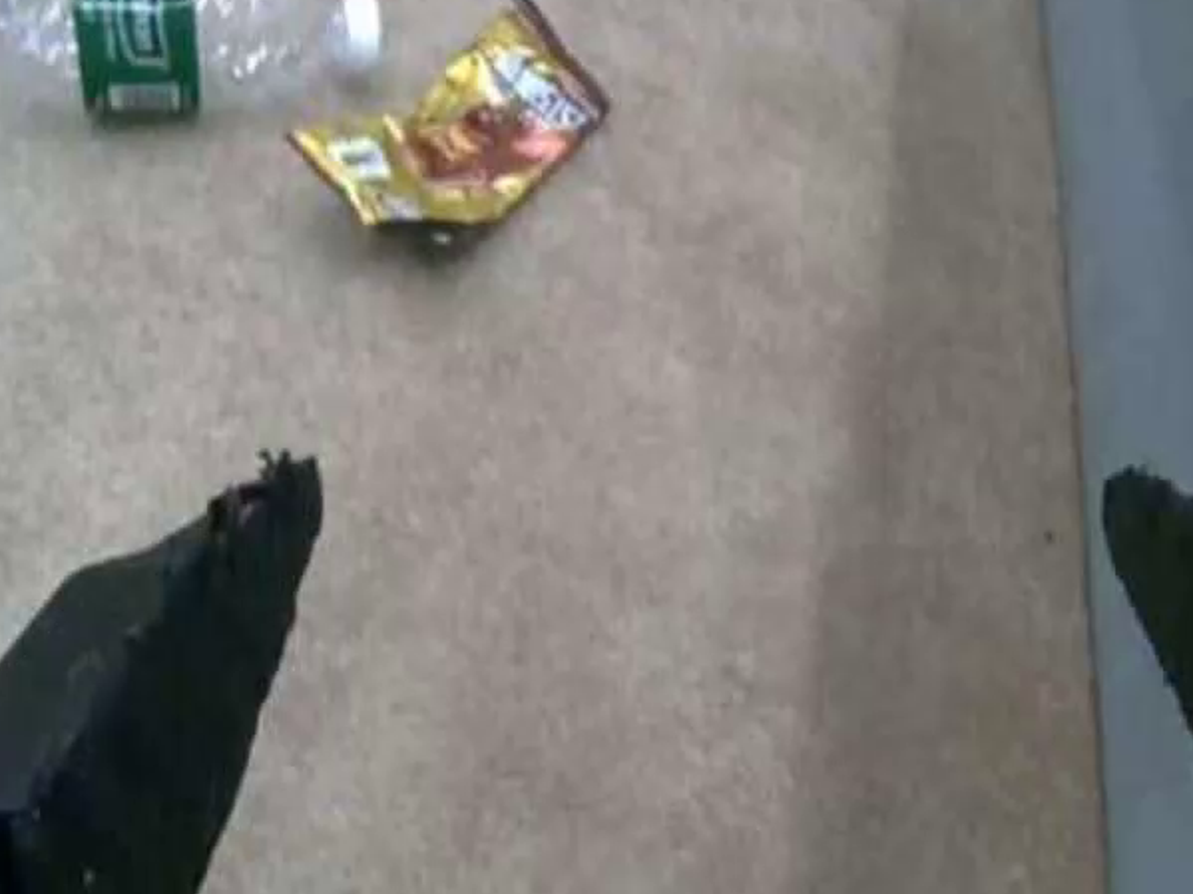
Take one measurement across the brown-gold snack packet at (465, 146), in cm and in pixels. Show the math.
Physical span ≈ 7.7 cm
Endpoints: (430, 89), (506, 213)
Span in pixels = sqrt((506 - 430)^2 + (213 - 89)^2) = 145 px
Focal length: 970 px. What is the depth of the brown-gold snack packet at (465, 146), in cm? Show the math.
Distance from the camera = focal length * physical span / span in pixels = 970 * 7.7 / 145 = 51.5 cm
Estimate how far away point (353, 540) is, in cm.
39.7
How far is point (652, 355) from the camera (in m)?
0.496
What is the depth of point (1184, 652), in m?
0.110
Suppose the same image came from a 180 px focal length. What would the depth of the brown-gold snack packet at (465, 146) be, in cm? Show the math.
Distance from the camera = focal length * physical span / span in pixels = 180 * 7.7 / 145 = 9.6 cm
